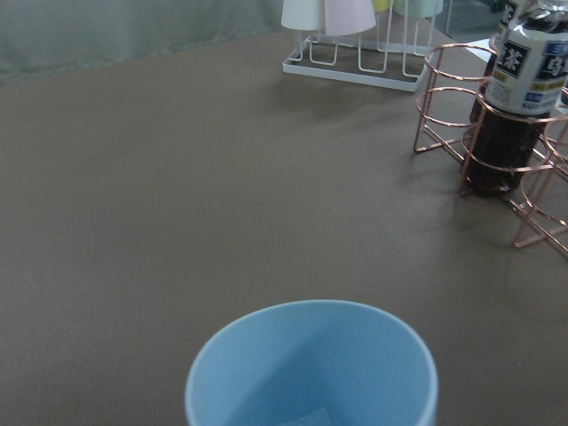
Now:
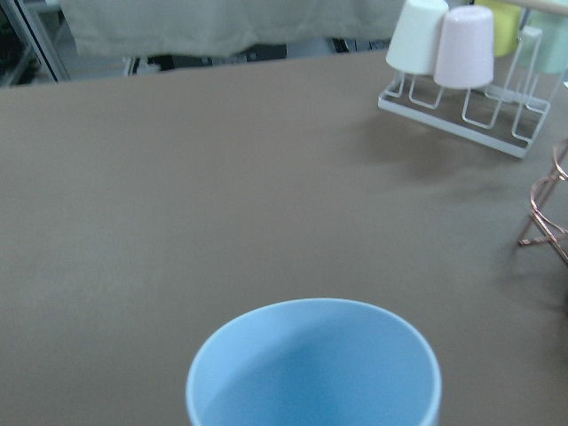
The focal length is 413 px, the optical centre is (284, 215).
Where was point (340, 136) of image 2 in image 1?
[251, 100]
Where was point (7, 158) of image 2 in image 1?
out of view
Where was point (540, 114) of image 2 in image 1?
[423, 58]
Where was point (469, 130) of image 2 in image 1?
[366, 76]
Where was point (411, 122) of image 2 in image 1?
[314, 80]
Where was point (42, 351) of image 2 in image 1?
out of view
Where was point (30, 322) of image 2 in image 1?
out of view
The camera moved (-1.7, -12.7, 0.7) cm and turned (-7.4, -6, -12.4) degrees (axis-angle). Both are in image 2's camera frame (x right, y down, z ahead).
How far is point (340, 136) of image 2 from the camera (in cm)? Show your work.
In image 1: (251, 100)
Lens distortion: small
Without the rotation = (251, 100) rotated by (7.4, 6, 12.4) degrees = (326, 40)
Disparity in y = 40 − 136 = -96 px
Pixels from centre = 40 − 215 = -175 px
Depth = (focal length × move down − pixels from centre × move ahead) / disparity = (413 × (-12.7) − (-175) × 0.7) / (-96) = (-5245.1 − (-122.5)) / (-96) = -5122.6 / (-96) = 53.4 cm
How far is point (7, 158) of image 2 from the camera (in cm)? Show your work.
In image 1: out of view, so can't triangulate
Depth by eye ≈ 51.3 cm
